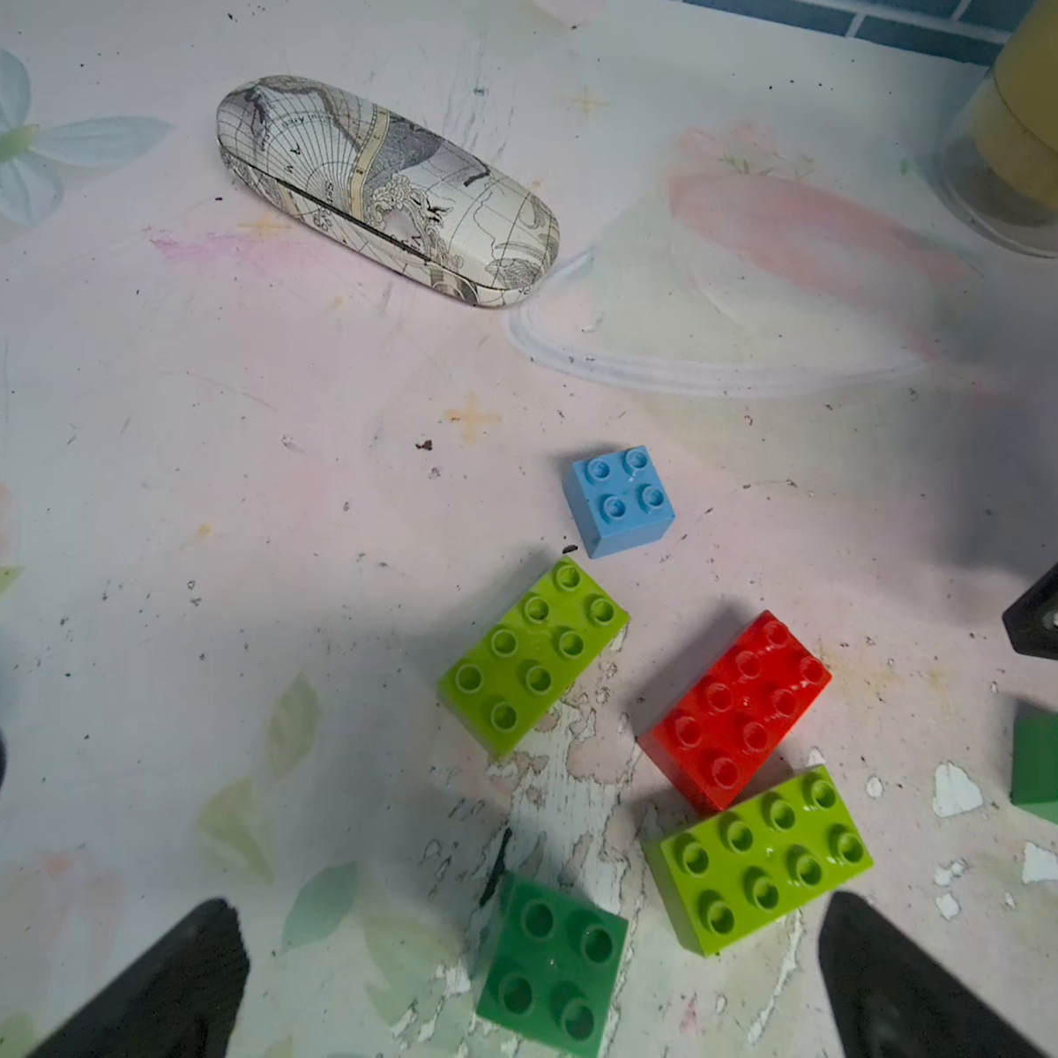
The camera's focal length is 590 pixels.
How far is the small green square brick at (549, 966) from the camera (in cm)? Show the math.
Physical size ≈ 3.2 cm
Edges: (493, 952), (615, 983)
Size in the image = √((615 - 493)² + (983 - 952)²) = 126 px
Distance = focal length × physical size / size in the image = 590 × 3.2 / 126 = 15.0 cm
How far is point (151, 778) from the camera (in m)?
0.191
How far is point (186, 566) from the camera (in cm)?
21.7
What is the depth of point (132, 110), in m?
0.303
